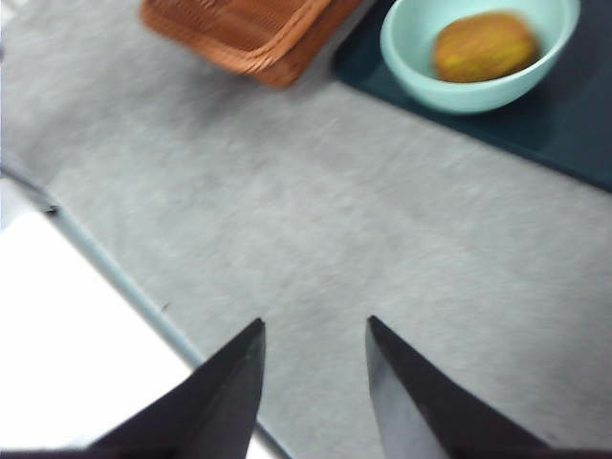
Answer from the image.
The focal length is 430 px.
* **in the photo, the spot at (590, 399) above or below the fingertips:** Below.
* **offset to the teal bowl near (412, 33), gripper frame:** 75 millimeters to the right, 91 millimeters up and 257 millimeters forward.
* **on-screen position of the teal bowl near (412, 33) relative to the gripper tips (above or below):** Above.
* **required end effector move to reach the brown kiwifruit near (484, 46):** 114 millimeters to the right, 81 millimeters up and 211 millimeters forward.
